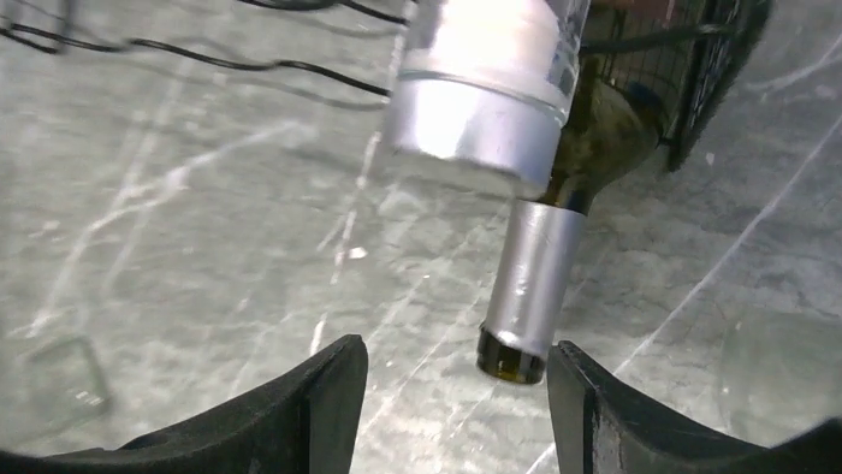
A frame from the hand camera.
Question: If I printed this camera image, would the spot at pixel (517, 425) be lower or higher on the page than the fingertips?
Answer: lower

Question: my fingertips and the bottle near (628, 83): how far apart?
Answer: 11 cm

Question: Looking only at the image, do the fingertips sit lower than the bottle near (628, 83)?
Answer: yes

